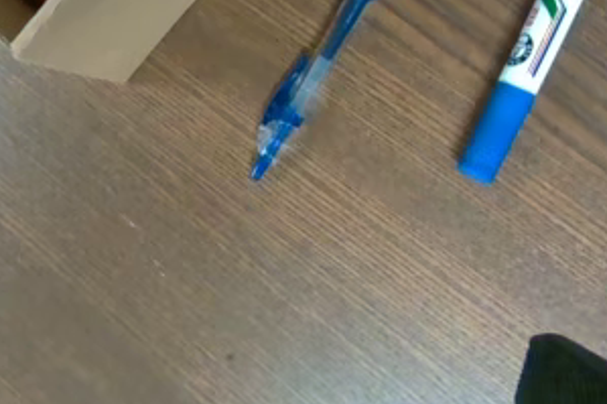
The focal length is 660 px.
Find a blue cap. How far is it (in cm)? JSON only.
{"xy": [510, 102], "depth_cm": 25.0}
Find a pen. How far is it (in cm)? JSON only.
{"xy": [299, 90], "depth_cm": 27.3}
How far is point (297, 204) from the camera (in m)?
0.279
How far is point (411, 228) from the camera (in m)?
0.269
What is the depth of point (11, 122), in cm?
30.9
